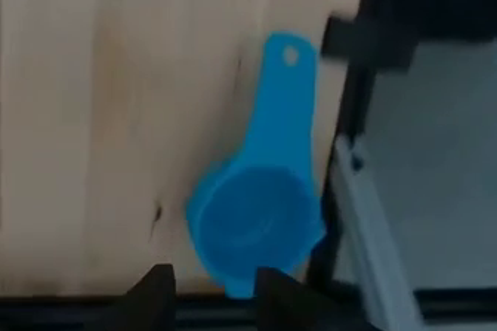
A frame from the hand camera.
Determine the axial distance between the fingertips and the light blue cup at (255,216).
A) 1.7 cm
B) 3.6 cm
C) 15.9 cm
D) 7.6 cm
C
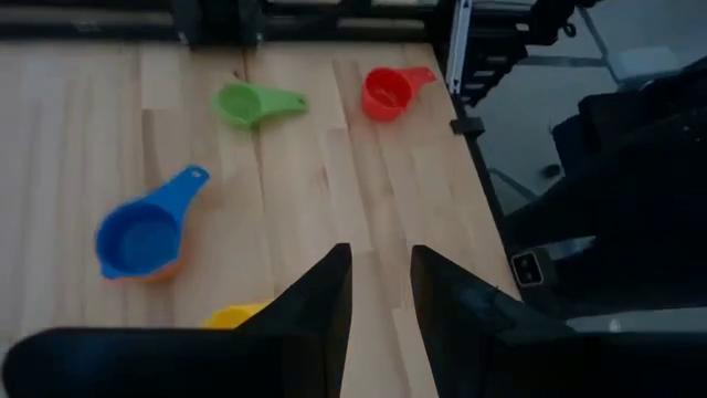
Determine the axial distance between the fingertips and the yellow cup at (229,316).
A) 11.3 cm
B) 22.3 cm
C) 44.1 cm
B
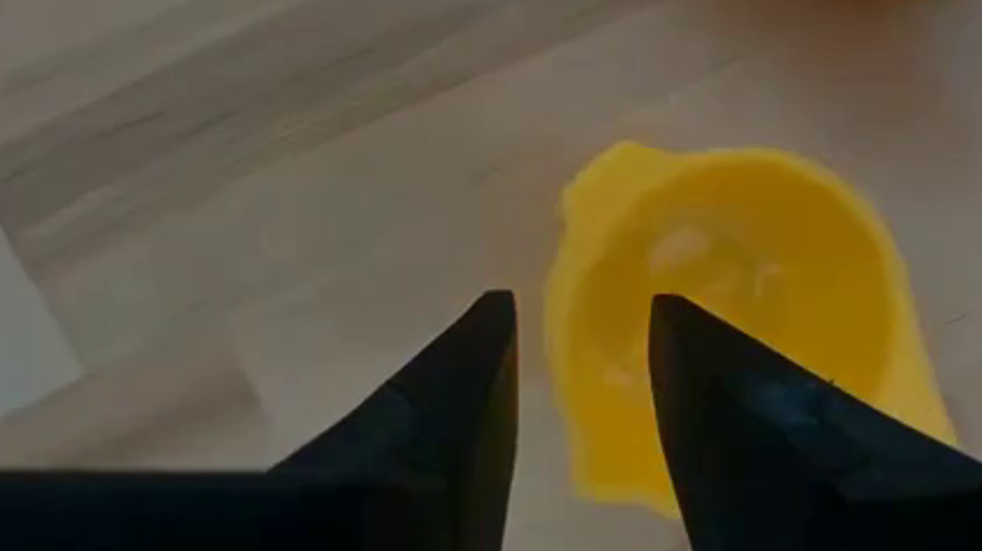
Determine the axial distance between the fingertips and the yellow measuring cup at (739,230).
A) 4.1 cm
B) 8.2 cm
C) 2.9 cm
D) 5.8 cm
A
